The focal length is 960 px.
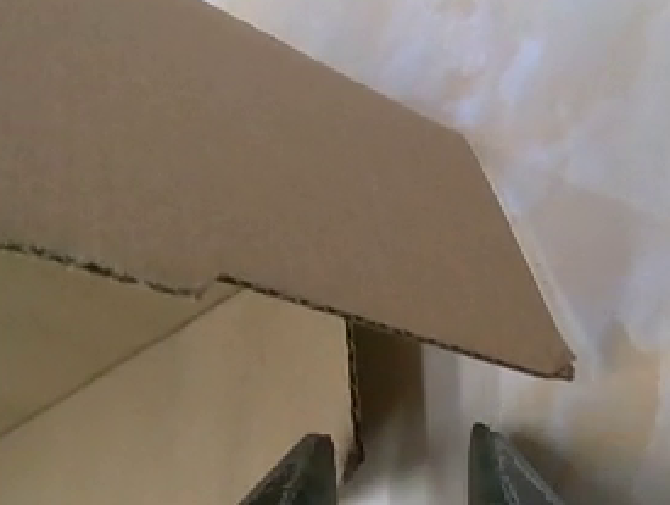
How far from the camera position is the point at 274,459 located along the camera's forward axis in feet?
0.648

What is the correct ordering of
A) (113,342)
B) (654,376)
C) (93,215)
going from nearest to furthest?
(93,215) < (654,376) < (113,342)

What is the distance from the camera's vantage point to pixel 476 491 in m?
0.127

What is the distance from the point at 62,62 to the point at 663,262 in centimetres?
8.3

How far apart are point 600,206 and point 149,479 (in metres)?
0.143

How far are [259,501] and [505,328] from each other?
4.3 centimetres

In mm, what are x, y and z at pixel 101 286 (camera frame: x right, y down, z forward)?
(-54, 8, 231)

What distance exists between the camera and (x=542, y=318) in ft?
0.463

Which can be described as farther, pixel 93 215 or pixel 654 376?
pixel 654 376

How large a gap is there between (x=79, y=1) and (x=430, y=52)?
85 millimetres

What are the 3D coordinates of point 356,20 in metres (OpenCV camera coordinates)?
(0.005, -0.051, 0.218)

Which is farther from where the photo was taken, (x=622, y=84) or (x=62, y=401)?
(x=62, y=401)

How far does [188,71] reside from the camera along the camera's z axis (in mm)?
128

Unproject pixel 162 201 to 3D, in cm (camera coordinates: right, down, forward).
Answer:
(-1.8, -0.5, 10.6)

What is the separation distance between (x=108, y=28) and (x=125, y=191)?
3.0 centimetres

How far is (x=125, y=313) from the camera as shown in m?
0.242

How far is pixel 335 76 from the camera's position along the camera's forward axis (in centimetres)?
15.6

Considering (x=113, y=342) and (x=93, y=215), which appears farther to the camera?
(x=113, y=342)

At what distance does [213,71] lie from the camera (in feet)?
0.435

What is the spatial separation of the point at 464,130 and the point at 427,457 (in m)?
0.060

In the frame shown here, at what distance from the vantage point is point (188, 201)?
0.109 metres

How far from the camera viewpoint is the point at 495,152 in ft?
0.553

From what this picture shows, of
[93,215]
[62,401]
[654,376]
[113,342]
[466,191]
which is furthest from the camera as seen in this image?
[62,401]
